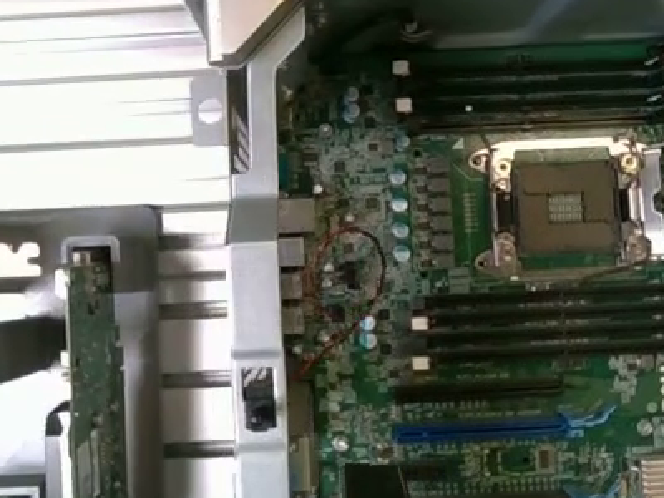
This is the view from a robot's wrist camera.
Question: Would tapping the CPU socket from the right move it closer to the middle of the image?
Answer: yes

Question: If I add a logo on one half, which half makes it overlap the CPU socket, right or left?
Answer: right

